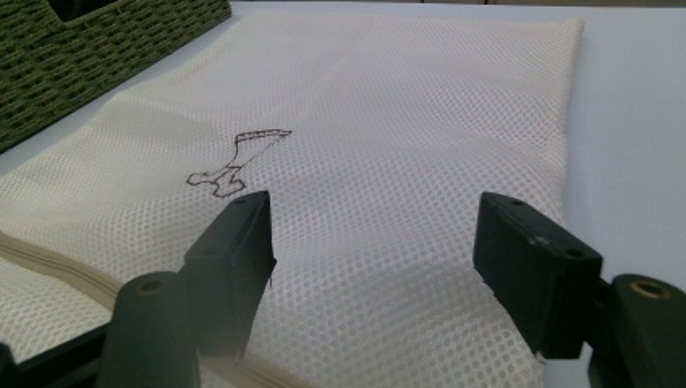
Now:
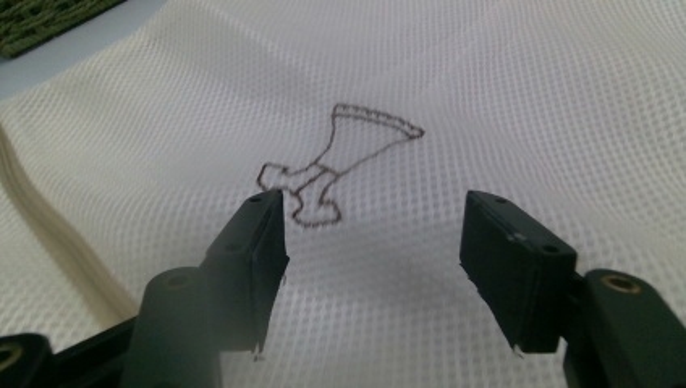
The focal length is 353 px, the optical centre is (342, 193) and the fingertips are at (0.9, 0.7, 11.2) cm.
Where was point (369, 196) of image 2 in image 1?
[262, 172]
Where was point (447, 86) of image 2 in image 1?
[310, 111]
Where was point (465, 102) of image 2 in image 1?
[322, 116]
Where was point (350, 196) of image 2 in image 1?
[249, 175]
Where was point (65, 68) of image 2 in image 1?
[24, 162]
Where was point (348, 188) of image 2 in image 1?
[247, 171]
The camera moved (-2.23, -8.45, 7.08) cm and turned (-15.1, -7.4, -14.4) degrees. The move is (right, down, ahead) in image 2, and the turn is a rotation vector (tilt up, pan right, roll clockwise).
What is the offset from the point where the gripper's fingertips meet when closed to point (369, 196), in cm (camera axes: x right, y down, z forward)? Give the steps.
In image 1: (262, 172)
Lens distortion: small
Corrected for the turn = (262, 172) rotated by (15.1, 7.4, 14.4) degrees = (325, 62)
Shift in y = 62 - 196 = -134 px
Pixels from centre = 62 - 193 = -131 px
Depth = (focal length × move down - pixels from centre × move ahead) / shift = (353 × (-8.45) - (-131) × 7.08) / (-134) = (-2982.85 - (-927.48)) / (-134) = -2055.37 / (-134) = 15.3 cm
Right of the camera = (x - centre x) × depth / focal length = (369 - 342) × 15.3 / 353 = 1.2 cm
Down from the camera = (y - centre y) × depth / focal length = (196 - 193) × 15.3 / 353 = 0.1 cm
Offset = (right, down, depth) - fingertips = (1.2, 0.1, 15.3) - (0.9, 0.7, 11.2) = (0.3, -0.6, 4.1) cm
Is that point where the fingertips would close? no
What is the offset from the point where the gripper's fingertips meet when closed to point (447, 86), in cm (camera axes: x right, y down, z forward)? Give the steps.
In image 1: (310, 111)
Lens distortion: small
Corrected for the turn = (310, 111) rotated by (15.1, 7.4, 14.4) degrees = (391, 5)
Shift in y = 5 - 86 = -81 px
Pixels from centre = 5 - 193 = -188 px
Depth = (focal length × move down - pixels from centre × move ahead) / shift = (353 × (-8.45) - (-188) × 7.08) / (-81) = (-2982.85 - (-1331.04)) / (-81) = -1651.81 / (-81) = 20.4 cm
Right of the camera = (x - centre x) × depth / focal length = (447 - 342) × 20.4 / 353 = 6.1 cm
Down from the camera = (y - centre y) × depth / focal length = (86 - 193) × 20.4 / 353 = -6.2 cm
Offset = (right, down, depth) - fingertips = (6.1, -6.2, 20.4) - (0.9, 0.7, 11.2) = (5.2, -6.9, 9.2) cm
Is that point where the fingertips would close? no
